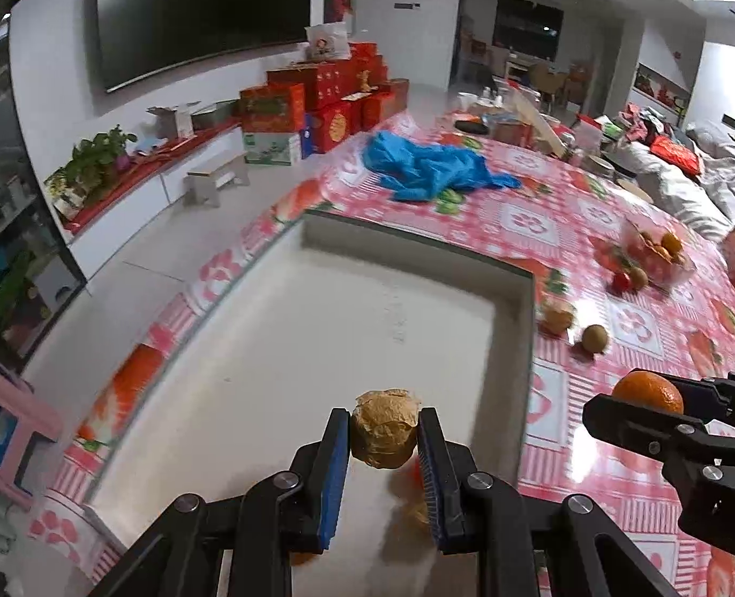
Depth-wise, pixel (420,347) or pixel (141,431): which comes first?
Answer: pixel (141,431)
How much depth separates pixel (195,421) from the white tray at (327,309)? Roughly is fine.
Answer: around 7 cm
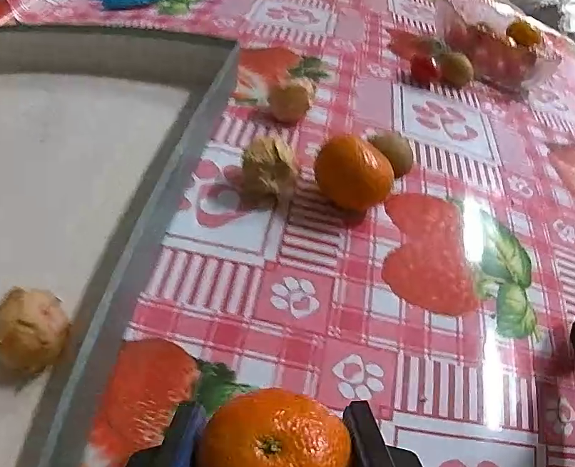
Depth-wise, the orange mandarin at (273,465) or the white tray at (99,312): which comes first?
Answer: the orange mandarin
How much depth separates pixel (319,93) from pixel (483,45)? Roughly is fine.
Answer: around 5 cm
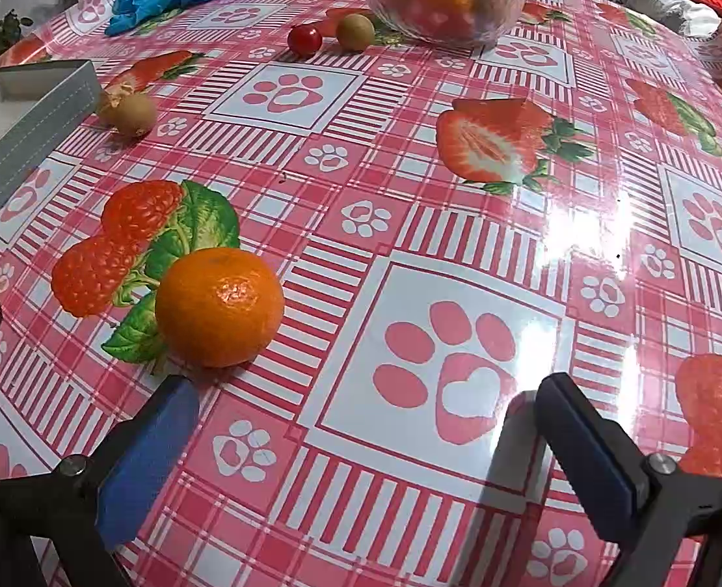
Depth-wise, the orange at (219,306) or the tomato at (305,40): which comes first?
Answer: the orange
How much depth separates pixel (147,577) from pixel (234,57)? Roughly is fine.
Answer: around 15 cm
